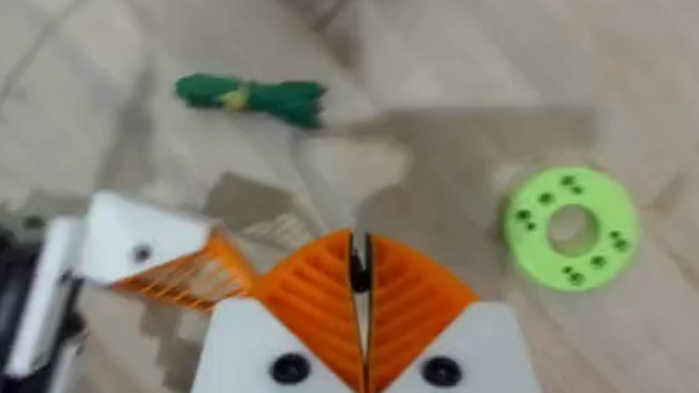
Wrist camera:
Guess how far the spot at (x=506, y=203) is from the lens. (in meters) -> 0.406 meters
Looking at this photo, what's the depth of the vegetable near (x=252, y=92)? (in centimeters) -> 39.0 centimeters
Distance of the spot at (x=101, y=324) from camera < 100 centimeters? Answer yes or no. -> yes
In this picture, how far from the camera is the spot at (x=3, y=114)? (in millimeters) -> 427 millimeters
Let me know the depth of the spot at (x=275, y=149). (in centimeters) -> 41.5 centimeters
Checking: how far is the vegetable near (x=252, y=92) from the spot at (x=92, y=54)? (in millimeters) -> 129 millimeters
